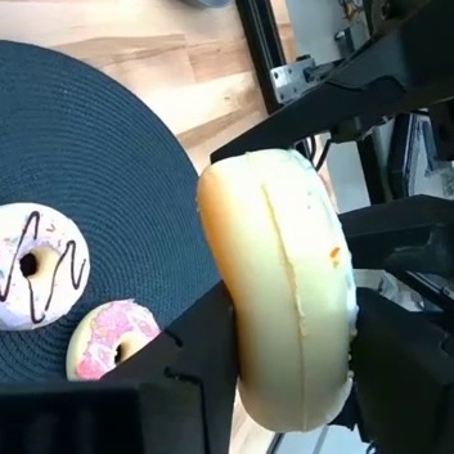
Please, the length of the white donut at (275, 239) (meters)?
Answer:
roughly 0.066 meters
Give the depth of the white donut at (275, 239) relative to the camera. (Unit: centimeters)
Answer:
roughly 8.8 centimeters
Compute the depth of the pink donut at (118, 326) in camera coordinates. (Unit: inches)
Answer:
roughly 12.5 inches
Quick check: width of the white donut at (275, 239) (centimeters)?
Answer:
roughly 2.7 centimeters
